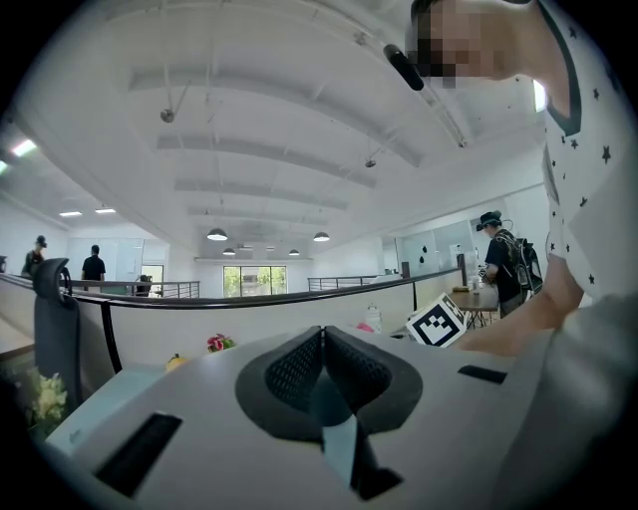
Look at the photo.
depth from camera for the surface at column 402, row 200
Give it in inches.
Roughly 143.5 inches.
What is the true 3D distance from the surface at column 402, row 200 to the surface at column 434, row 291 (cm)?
Roughly 317.1 centimeters.
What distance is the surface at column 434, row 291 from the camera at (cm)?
Roughly 125.8 centimeters.
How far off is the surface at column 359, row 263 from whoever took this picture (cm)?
Roughly 512.4 centimeters.
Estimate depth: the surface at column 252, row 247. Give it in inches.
Roughly 232.0 inches.
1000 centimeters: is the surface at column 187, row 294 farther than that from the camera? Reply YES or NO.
NO.
